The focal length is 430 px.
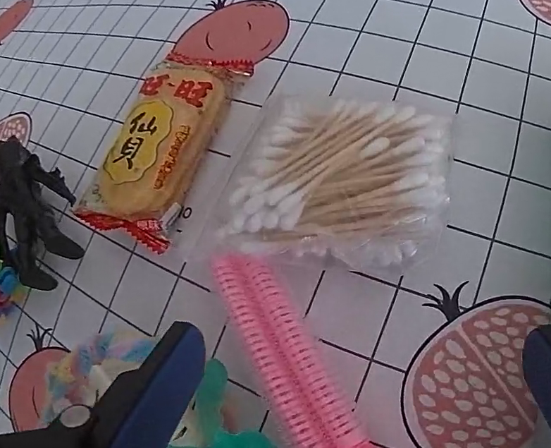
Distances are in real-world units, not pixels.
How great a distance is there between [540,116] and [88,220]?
0.675ft

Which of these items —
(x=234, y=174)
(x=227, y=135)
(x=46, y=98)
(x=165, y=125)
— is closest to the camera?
(x=234, y=174)

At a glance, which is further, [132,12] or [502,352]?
[132,12]

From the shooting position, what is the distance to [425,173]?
137 millimetres

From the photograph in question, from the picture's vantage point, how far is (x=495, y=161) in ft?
0.524

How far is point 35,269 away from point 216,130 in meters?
0.114

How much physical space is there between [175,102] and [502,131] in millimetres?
144

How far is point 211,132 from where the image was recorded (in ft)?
0.644

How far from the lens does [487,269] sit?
0.147 meters

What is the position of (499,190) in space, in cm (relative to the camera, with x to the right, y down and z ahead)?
(8.8, -1.3, 15.5)

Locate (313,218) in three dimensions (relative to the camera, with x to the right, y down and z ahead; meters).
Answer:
(0.012, -0.002, 0.140)

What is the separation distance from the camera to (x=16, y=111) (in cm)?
26.9

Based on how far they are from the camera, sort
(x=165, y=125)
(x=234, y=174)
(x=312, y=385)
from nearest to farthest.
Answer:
1. (x=312, y=385)
2. (x=234, y=174)
3. (x=165, y=125)

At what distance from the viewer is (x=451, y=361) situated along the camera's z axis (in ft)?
0.459

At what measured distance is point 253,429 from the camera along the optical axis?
0.500ft

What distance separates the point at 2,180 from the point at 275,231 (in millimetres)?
173

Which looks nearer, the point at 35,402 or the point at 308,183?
the point at 308,183

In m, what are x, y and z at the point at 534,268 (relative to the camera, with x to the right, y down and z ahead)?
(0.096, 0.018, 0.141)

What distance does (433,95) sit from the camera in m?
0.178

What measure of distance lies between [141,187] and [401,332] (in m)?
0.117

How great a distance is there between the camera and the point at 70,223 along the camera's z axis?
213 millimetres

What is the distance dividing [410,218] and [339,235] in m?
0.023
